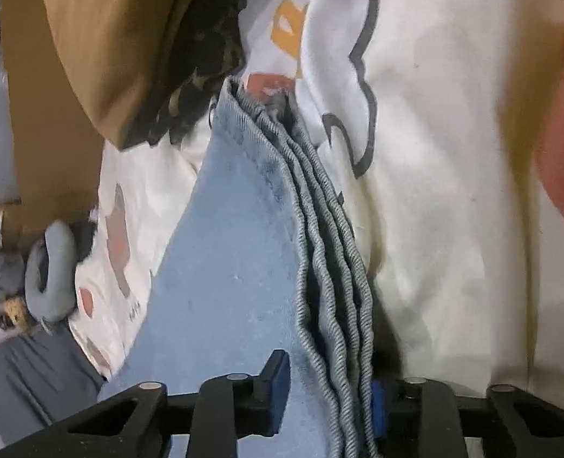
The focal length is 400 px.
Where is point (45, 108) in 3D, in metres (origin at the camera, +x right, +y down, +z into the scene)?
(-0.449, -0.233, 0.633)

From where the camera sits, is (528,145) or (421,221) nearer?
(528,145)

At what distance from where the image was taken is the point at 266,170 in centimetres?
15.6

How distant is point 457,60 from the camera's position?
0.09m

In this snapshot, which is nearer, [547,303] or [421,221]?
[547,303]

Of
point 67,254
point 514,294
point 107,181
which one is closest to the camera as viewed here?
point 514,294

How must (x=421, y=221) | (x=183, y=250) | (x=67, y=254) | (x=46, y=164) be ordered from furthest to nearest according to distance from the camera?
(x=67, y=254) → (x=46, y=164) → (x=183, y=250) → (x=421, y=221)

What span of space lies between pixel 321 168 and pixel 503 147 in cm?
7.8

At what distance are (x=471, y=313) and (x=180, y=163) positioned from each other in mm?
219

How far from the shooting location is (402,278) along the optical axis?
4.74 inches

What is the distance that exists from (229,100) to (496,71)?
11.7 cm

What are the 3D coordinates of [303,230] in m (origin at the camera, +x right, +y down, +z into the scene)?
(0.007, 0.000, 0.134)

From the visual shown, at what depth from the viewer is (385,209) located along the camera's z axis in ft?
0.41

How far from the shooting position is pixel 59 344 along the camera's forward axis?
1009mm

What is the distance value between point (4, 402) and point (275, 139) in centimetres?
120.4

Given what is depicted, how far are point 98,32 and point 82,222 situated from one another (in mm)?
942

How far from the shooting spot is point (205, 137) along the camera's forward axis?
22.9cm

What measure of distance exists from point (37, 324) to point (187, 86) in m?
1.14

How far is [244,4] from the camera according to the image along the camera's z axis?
0.588 ft

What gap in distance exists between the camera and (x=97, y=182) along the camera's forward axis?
923 mm

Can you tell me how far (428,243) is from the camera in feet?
0.36

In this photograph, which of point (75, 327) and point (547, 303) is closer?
point (547, 303)

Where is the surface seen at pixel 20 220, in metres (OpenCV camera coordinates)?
(-0.736, -0.041, 0.946)
